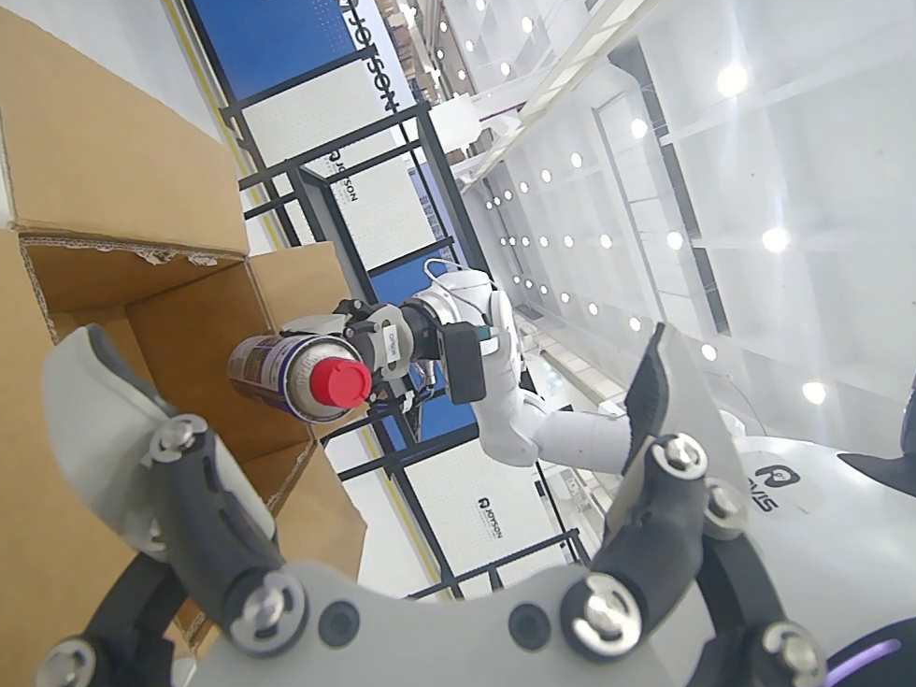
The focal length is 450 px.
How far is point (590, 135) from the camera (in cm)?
573.8
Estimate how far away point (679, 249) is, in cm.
518.1
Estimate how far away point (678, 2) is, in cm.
419.9
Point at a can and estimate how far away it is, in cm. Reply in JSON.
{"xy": [316, 378], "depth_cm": 29.5}
